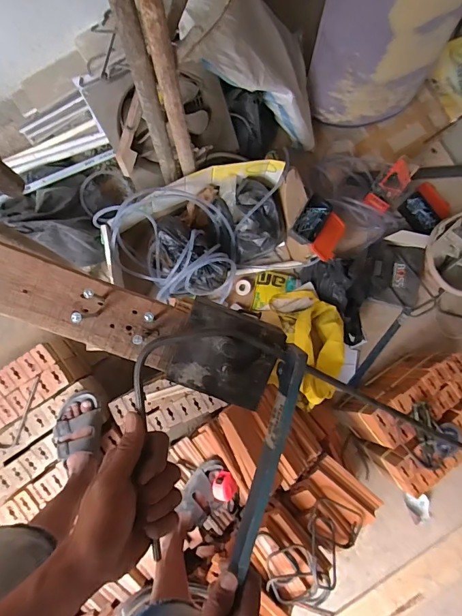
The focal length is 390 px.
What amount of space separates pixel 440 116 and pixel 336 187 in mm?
485

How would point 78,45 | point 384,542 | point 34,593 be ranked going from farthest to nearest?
point 384,542, point 78,45, point 34,593

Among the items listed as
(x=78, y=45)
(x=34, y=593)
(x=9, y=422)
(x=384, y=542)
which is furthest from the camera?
(x=384, y=542)

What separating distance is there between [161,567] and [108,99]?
116.6 cm

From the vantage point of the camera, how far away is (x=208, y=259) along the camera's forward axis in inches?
42.85

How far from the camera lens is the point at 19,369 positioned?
1.026 meters

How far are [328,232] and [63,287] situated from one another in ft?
3.334

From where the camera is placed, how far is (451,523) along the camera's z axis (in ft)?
4.501

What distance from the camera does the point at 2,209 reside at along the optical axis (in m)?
1.123

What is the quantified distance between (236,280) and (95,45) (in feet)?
2.557

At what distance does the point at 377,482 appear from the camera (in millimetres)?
1350

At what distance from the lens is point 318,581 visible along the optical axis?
3.257ft

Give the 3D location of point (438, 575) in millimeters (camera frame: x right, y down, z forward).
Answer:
(723, 932, 1376)

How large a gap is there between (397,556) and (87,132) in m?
1.743

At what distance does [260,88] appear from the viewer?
3.555 ft

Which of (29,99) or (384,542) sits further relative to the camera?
(384,542)

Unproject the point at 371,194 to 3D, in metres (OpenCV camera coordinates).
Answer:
(0.472, -0.380, 1.323)

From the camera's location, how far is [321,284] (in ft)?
4.226

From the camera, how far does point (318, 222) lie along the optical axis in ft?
3.871

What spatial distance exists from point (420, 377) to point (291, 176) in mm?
709

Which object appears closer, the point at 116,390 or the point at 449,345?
the point at 116,390

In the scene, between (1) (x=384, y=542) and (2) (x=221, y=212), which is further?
(1) (x=384, y=542)

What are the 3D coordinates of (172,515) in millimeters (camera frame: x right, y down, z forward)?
(-50, 179, 341)
